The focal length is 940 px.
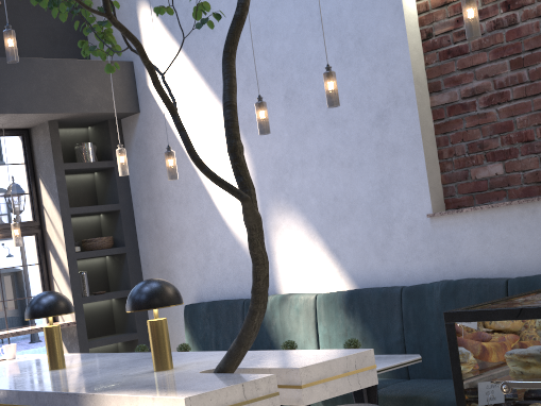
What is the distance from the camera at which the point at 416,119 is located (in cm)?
659

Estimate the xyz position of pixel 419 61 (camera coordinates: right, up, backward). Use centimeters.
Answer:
(104, 99, -665)

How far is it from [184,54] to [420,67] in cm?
265

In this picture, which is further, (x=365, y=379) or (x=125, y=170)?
(x=125, y=170)

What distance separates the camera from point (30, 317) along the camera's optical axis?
16.1ft

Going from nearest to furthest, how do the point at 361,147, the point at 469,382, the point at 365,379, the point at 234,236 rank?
the point at 469,382 < the point at 365,379 < the point at 361,147 < the point at 234,236

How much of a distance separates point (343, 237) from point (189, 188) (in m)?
1.97

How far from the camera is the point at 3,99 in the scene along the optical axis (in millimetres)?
8205

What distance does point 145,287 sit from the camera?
13.8ft

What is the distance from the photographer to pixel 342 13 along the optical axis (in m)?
7.04

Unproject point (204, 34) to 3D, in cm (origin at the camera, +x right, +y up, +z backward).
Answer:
(-58, 147, -829)

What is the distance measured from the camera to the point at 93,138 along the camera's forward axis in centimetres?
952

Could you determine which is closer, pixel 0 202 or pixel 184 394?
pixel 184 394

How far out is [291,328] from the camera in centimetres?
743

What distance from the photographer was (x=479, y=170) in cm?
639

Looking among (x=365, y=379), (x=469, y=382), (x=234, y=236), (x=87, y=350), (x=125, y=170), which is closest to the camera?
(x=469, y=382)

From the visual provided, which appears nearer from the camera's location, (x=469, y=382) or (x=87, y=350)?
(x=469, y=382)

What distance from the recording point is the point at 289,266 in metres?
7.68

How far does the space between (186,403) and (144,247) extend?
6030mm

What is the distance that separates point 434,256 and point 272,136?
1861mm

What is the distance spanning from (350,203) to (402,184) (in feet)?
1.77

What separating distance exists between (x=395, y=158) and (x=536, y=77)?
3.88 ft

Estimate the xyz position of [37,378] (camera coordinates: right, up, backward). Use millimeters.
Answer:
(-1152, -871, -4644)
